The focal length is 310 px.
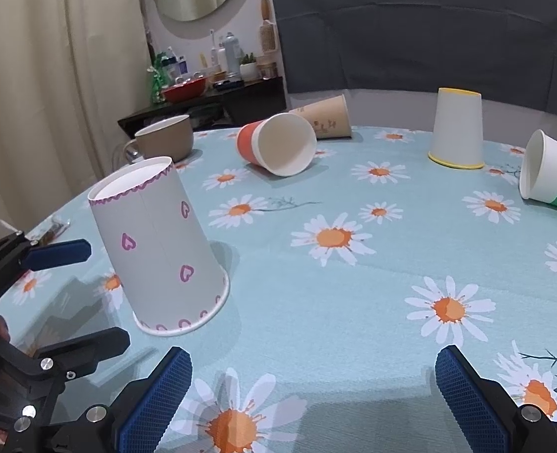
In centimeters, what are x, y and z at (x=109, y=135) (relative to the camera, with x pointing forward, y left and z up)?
(114.1, 73.5, 41.2)

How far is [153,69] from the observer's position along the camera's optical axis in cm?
118.6

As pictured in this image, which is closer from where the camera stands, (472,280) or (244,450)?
(244,450)

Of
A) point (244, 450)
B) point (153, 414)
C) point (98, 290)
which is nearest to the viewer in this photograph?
point (153, 414)

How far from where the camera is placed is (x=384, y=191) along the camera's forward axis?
0.283 meters

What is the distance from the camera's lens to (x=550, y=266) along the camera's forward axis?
15.7 centimetres

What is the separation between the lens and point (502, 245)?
0.187 meters

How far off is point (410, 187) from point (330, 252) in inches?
5.16

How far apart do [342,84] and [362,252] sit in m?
0.928

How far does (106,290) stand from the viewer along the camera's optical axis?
0.224 metres

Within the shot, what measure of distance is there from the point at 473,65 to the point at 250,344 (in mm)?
979

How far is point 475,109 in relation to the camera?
0.924 ft

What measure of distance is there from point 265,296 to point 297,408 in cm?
7.9

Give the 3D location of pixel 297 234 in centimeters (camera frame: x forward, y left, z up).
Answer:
(24.2, -1.5, -0.6)

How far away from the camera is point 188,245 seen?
0.167m

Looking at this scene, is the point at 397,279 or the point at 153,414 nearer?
the point at 153,414

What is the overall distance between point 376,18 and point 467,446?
105.3cm

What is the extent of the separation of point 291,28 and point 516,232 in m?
1.051

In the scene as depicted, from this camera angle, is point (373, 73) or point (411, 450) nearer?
point (411, 450)

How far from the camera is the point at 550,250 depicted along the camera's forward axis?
171mm

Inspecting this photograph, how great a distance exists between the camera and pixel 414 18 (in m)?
0.713

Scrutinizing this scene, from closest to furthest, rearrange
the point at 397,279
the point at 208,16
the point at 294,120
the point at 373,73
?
the point at 397,279 → the point at 294,120 → the point at 373,73 → the point at 208,16

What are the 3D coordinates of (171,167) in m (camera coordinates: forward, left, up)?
(0.159, 0.058, 0.033)
